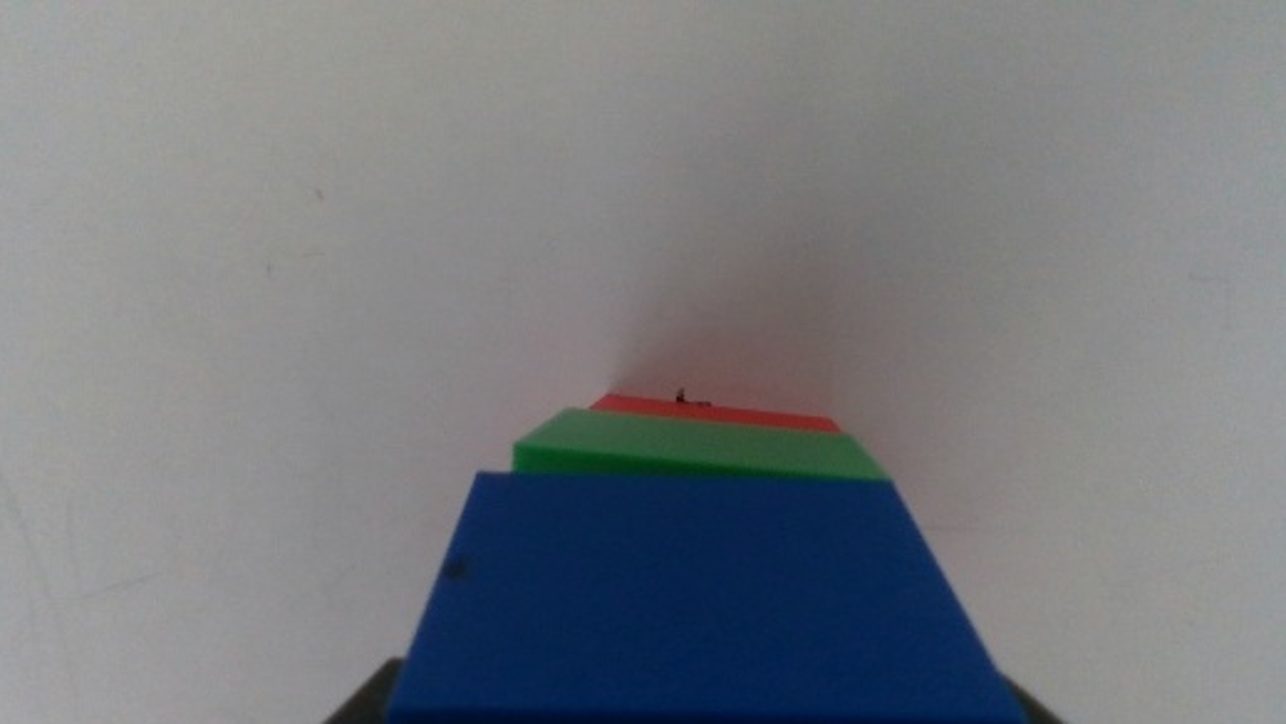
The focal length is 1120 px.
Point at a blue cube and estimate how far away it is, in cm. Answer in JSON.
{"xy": [695, 618], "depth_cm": 11.8}
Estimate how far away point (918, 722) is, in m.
0.102
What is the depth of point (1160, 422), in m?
0.238
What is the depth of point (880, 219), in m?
0.236
